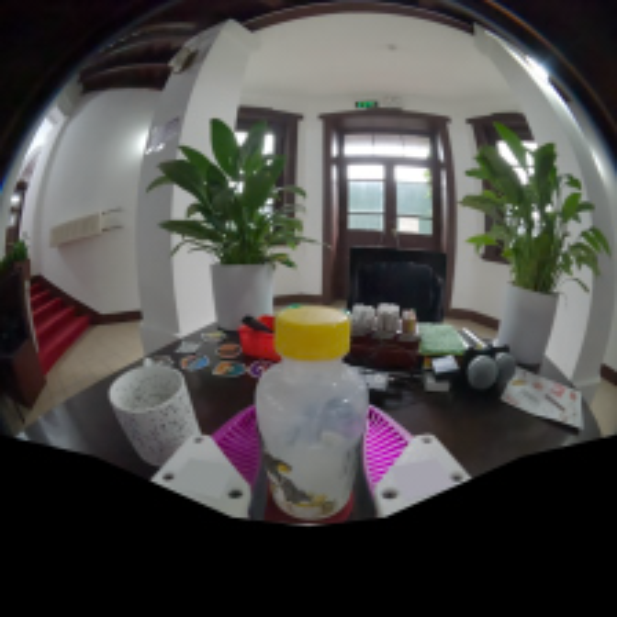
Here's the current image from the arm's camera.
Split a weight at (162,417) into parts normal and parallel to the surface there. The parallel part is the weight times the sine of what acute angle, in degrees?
90 deg
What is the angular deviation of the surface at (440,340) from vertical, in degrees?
86 deg
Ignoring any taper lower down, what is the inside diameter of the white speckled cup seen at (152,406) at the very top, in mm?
86 millimetres
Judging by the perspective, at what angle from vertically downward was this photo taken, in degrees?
74 deg
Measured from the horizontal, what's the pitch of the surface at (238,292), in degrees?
86 deg
